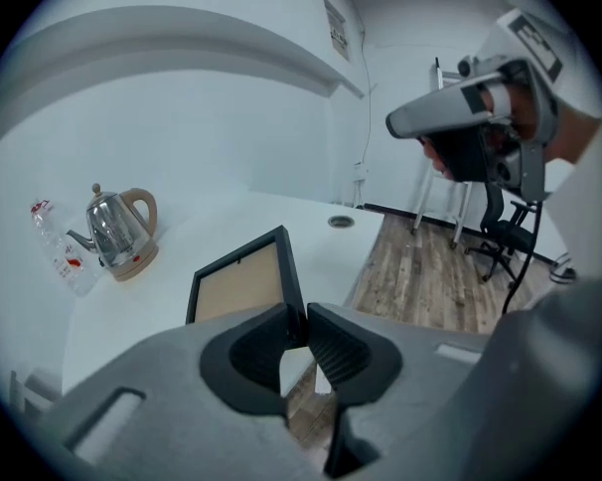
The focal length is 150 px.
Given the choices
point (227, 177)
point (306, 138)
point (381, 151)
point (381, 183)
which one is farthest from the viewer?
point (381, 183)

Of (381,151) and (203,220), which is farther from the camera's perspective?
(381,151)

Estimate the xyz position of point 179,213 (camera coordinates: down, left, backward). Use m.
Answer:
(-0.095, 0.439, -0.446)

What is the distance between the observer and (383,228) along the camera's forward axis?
65.14 inches

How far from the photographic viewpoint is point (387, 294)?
99.7 centimetres

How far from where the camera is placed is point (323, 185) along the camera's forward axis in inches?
49.30

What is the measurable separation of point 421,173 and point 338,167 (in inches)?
43.95

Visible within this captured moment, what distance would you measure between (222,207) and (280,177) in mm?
420

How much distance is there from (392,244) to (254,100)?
5.332 ft

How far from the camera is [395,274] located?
1.128 metres

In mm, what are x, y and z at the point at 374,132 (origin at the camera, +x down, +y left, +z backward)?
(-1289, -887, -1457)

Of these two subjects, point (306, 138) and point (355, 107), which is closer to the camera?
point (306, 138)

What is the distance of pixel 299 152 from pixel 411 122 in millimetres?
935

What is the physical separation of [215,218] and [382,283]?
1193mm

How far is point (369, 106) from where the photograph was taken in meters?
1.288

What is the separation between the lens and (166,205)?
39.9 cm

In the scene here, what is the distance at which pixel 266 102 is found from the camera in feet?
1.856

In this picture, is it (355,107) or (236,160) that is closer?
(236,160)

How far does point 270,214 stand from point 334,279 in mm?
288

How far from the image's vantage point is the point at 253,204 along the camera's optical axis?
0.513 meters

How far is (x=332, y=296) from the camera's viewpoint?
0.716ft

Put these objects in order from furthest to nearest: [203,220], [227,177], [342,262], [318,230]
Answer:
[227,177], [203,220], [318,230], [342,262]

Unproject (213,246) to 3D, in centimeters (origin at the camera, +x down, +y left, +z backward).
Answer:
(1.7, 21.3, -33.2)
